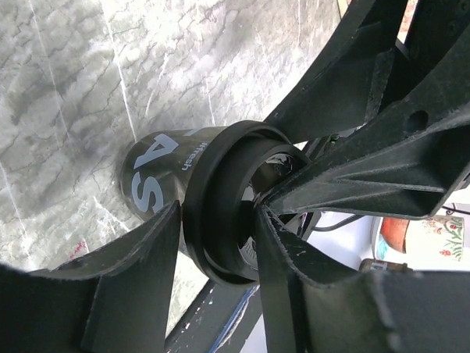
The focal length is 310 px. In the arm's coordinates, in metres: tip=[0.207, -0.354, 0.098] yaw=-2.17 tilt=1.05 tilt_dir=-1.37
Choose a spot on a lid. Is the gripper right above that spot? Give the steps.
Lid: at (208, 219)
Spot straight below the gripper: (217, 210)
Offset right in the picture ≈ -0.014 m
Offset up in the picture ≈ 0.000 m
Picture right, in the arm's axes = (cos(yaw), sin(yaw)) = (cos(-2.17), sin(-2.17)) = (-0.564, -0.826)
Picture up, in the arm's axes = (-sin(yaw), cos(yaw)) = (0.826, -0.564)
Move = offset right * picture right + offset up * picture up = -0.014 * (-0.564, -0.826) + 0.000 * (0.826, -0.564) = (0.008, 0.012) m
New position = tip + move = (0.207, -0.354) + (0.008, 0.012) = (0.215, -0.342) m
Distance to move = sqrt(0.008^2 + 0.012^2) = 0.014 m
Lined up (within 0.02 m)? 0.014 < 0.02, so yes
